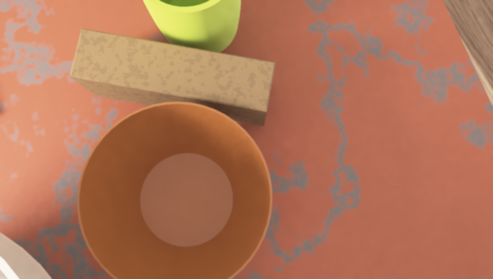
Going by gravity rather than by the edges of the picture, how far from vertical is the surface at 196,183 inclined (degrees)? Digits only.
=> 90
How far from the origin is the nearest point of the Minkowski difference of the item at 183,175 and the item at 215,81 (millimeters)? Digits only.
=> 5
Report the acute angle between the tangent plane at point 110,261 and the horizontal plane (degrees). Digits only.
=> 78
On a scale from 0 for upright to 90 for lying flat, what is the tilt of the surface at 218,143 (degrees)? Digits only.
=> 30
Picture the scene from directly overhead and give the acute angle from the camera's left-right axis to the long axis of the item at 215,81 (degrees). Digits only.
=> 10
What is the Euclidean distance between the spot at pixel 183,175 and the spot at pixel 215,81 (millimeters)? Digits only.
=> 68
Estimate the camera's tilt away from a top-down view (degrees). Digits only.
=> 9
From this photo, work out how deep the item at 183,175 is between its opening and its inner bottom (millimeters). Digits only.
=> 49
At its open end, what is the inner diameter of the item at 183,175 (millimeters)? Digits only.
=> 102
